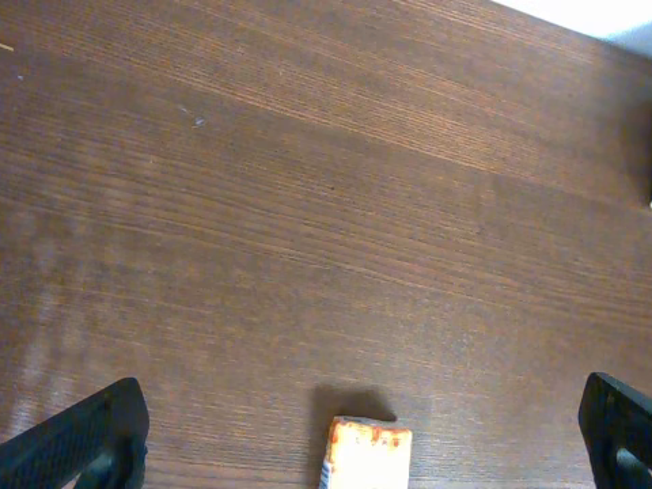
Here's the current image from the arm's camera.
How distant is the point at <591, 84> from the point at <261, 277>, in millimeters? 330
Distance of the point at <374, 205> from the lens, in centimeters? 33.1
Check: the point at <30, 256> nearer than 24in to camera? yes
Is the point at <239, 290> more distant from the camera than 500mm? no
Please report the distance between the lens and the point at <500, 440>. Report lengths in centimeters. 32.7
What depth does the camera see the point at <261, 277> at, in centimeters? 31.5
